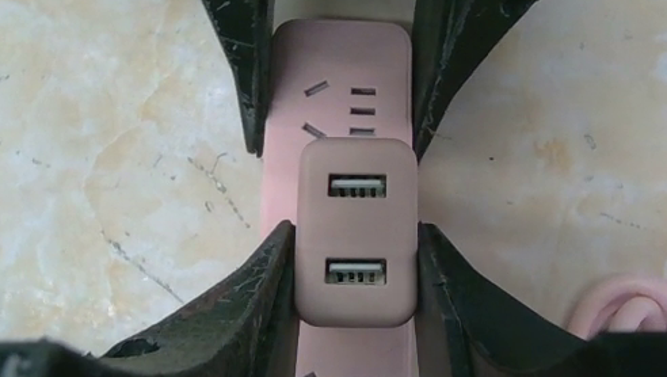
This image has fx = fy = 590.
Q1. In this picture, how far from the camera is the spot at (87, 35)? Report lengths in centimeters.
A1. Close to 21.1 centimeters.

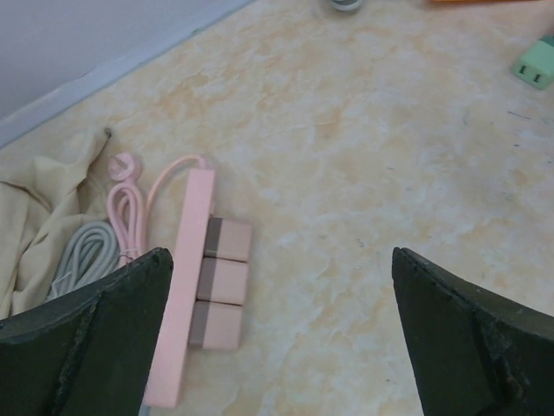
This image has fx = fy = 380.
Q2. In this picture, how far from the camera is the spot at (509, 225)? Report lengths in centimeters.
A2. Close to 36.2 centimeters.

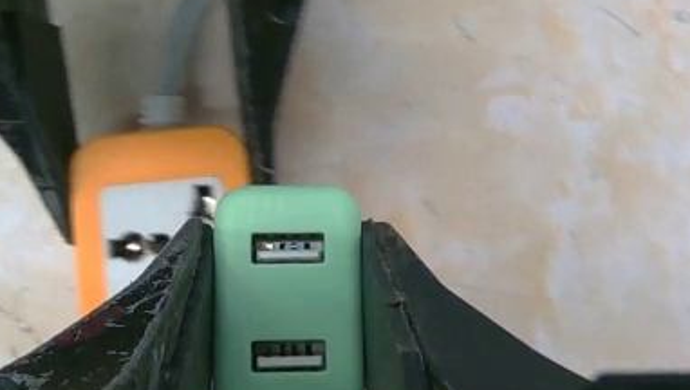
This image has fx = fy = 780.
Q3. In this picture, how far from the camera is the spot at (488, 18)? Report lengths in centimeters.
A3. Close to 26.7 centimeters.

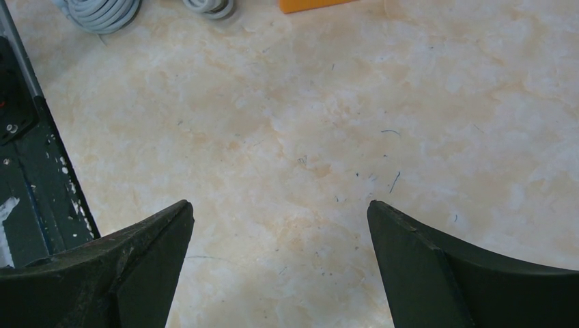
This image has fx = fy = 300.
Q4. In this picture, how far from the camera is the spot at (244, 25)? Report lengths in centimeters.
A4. Close to 39.3 centimeters.

